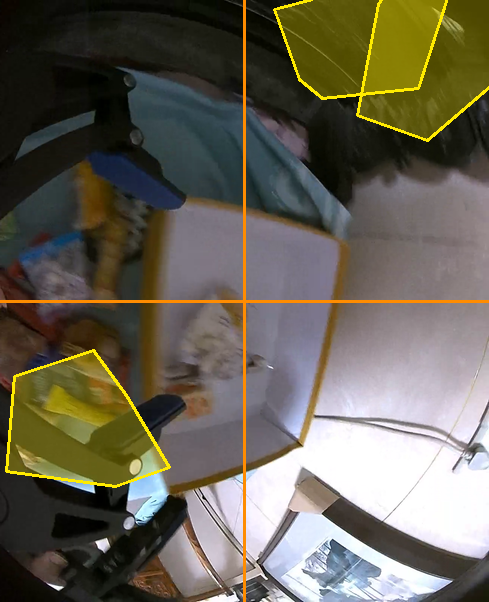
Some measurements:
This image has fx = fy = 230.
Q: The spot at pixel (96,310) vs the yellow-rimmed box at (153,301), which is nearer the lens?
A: yellow-rimmed box at (153,301)
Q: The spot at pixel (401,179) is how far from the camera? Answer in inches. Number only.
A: 10.2
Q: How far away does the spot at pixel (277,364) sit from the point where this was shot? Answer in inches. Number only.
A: 15.0
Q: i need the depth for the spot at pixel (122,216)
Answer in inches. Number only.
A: 8.6
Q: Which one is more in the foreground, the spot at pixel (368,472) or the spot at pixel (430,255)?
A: spot at pixel (430,255)
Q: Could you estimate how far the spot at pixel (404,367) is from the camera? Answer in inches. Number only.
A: 10.3
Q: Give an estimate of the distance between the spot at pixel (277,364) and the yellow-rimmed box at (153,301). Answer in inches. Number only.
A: 10.6
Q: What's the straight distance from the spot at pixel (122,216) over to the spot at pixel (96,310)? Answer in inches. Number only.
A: 4.5
